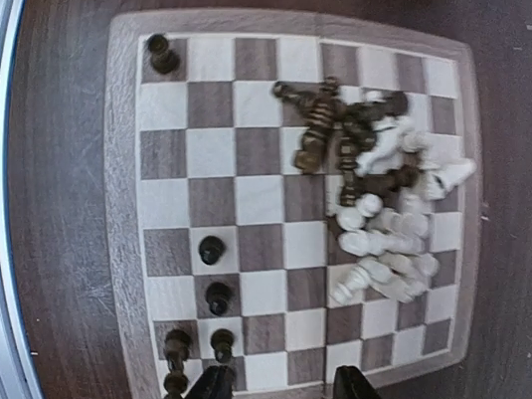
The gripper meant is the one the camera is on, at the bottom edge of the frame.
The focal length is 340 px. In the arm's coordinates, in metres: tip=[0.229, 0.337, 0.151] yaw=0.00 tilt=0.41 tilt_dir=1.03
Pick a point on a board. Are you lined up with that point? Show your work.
Board: at (202, 140)
Where the gripper would land: (239, 277)
Error right in the picture ≈ -0.020 m
Error up in the picture ≈ 0.087 m
Picture right, in the arm's axes = (cos(yaw), sin(yaw)) = (cos(0.00), sin(0.00)) = (1.000, 0.000)
Picture up, in the arm's axes = (-sin(yaw), cos(yaw)) = (0.000, 1.000)
Move = error right × picture right + error up × picture up = -0.020 × (1.000, 0.000) + 0.087 × (0.000, 1.000) = (-0.020, 0.087) m
New position = tip + move = (0.229, 0.337) + (-0.020, 0.087) = (0.209, 0.424) m
Length of the move = √((-0.020)² + 0.087²) = 0.089 m
Lined up (within 0.02 m)? 0.089 ≥ 0.02, so no
